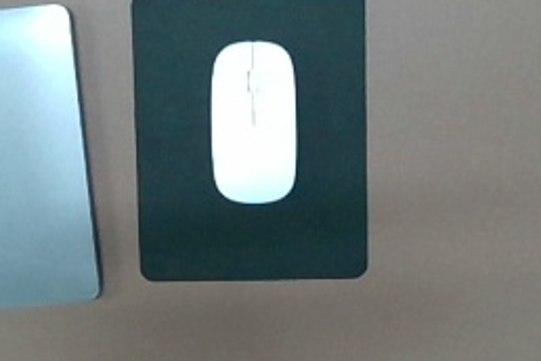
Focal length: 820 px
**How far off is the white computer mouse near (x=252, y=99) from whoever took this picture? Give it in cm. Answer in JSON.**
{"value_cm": 56.6}

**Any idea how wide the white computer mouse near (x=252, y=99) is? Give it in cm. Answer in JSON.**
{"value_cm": 5.7}

